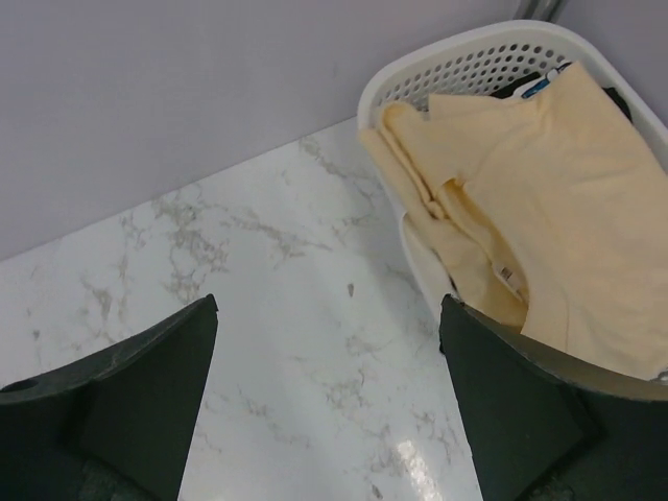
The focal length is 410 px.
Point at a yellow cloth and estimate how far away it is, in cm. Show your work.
Pixel: (550, 171)
Endpoints: (474, 96), (653, 375)
Apparent size = √((653 − 474)² + (375 − 96)²) = 331 px
True size ≈ 26.8 cm
Depth = focal length × true size ÷ apparent size = 410 × 26.8 ÷ 331 = 33.2 cm
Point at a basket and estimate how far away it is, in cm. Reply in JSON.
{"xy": [476, 62], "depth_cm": 39.8}
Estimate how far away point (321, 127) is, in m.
0.445
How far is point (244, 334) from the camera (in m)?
0.382
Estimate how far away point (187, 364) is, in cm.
12.0
